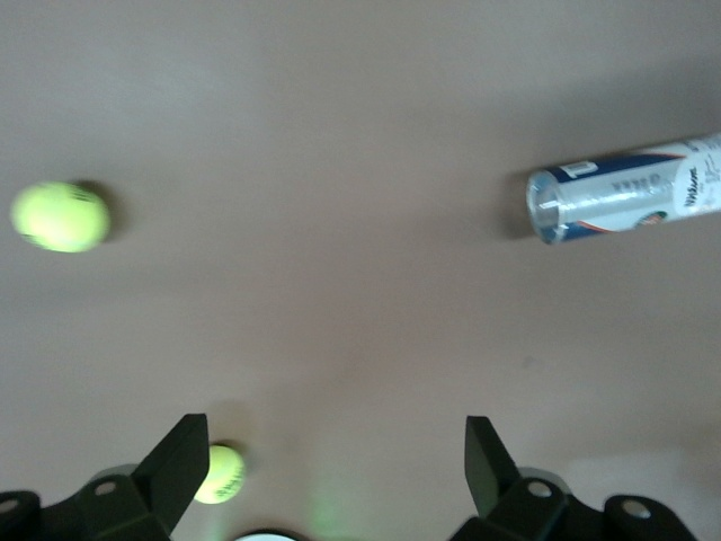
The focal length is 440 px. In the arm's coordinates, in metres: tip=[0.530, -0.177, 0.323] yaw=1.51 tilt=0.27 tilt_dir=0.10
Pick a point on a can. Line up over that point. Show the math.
Can: pixel (630, 189)
Spot straight below the gripper: (340, 227)
Gap right in the picture ≈ 0.280 m
Gap up in the picture ≈ 0.043 m
Picture right, in the arm's axes = (cos(yaw), sin(yaw)) = (cos(1.51), sin(1.51)) = (0.061, 0.998)
Picture up, in the arm's axes = (-sin(yaw), cos(yaw)) = (-0.998, 0.061)
Move = gap right × picture right + gap up × picture up = 0.280 × (0.061, 0.998) + 0.043 × (-0.998, 0.061) = (-0.026, 0.282) m
New position = tip + move = (0.530, -0.177) + (-0.026, 0.282) = (0.504, 0.105) m
Distance to move = √((-0.026)² + 0.282²) = 0.283 m
Lined up to begin with (within 0.02 m)? 0.283 ≥ 0.02, so no
